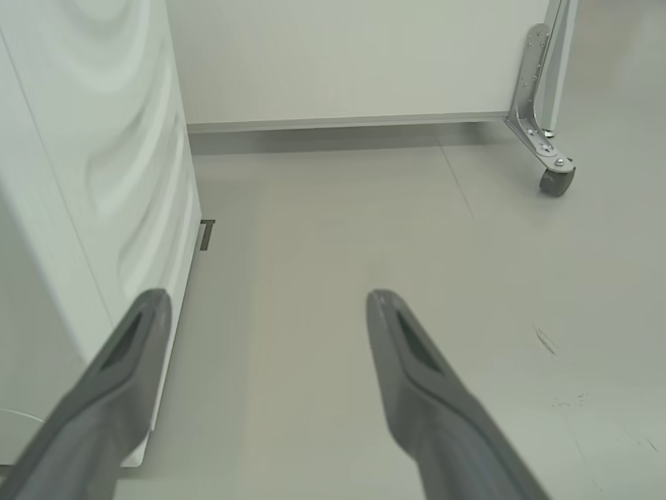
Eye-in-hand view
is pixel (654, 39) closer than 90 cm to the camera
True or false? false
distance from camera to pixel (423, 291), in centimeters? 71.5 cm
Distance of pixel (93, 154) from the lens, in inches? 14.1 in
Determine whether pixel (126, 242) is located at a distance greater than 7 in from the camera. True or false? true
